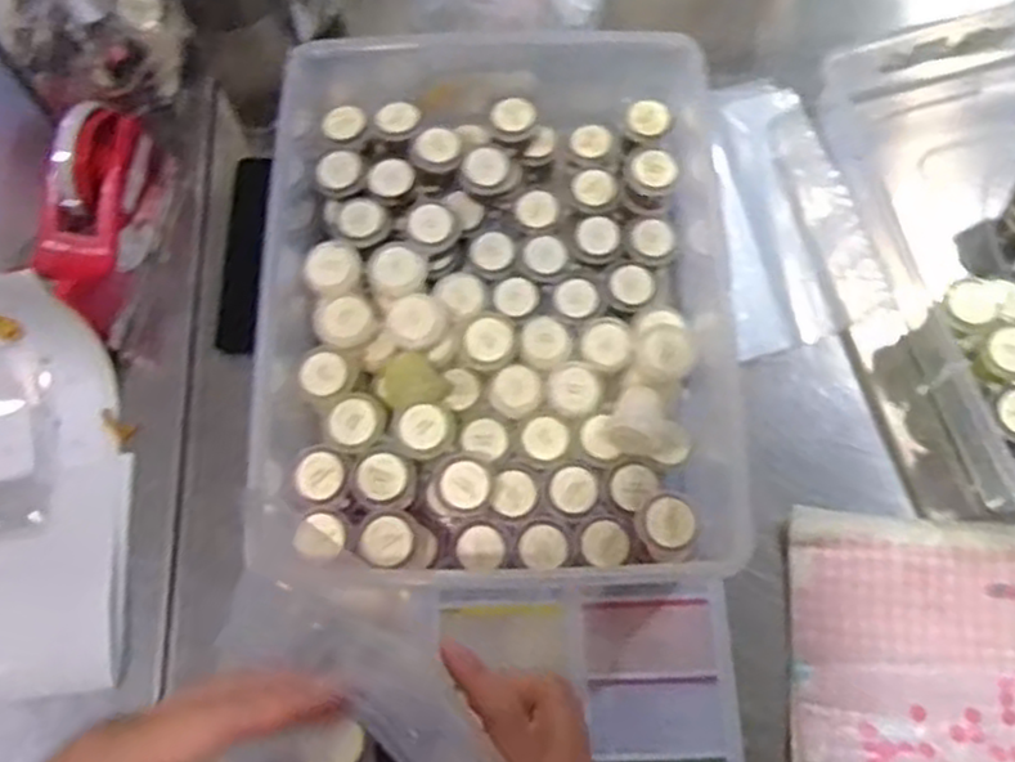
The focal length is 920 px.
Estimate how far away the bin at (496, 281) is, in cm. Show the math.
Edge pixels: (496, 34), (496, 596)
Physical size ~ 38.7 cm
Size in the image = 596 - 34 = 562 px
Depth = focal length * physical size / size in the image = 920 * 38.7 / 562 = 63.4 cm
